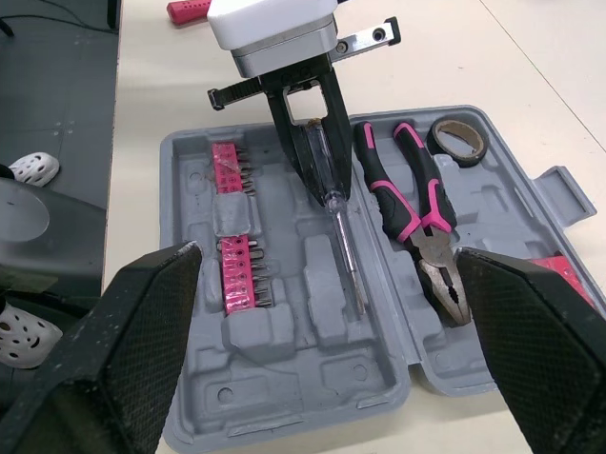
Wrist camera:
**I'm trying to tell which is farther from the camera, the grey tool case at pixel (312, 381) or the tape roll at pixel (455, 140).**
The tape roll

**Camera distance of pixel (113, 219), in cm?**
24.2cm

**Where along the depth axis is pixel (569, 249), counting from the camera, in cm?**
22.7cm

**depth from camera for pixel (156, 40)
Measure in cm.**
34.6cm

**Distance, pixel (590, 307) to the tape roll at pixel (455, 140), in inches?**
9.5in

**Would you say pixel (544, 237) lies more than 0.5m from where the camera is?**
No

